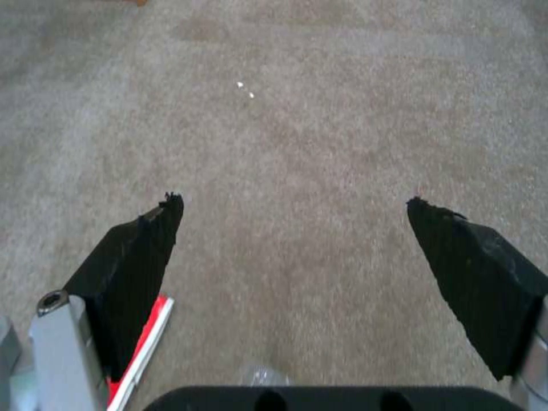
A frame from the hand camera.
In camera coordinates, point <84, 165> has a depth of 15 inches.
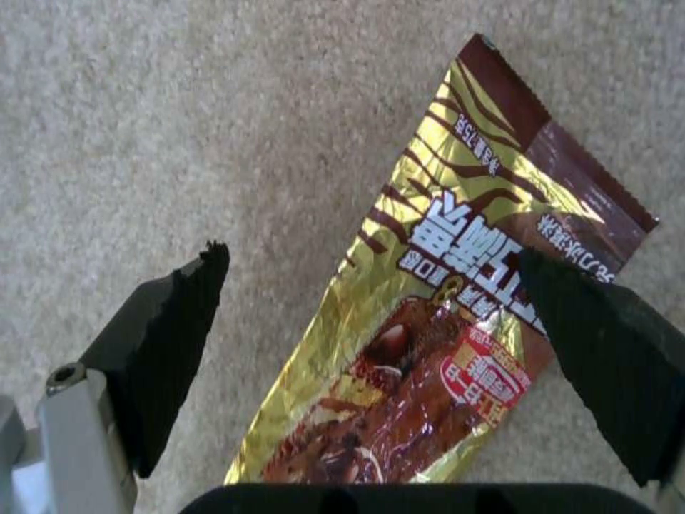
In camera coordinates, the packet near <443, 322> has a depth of 5 inches.
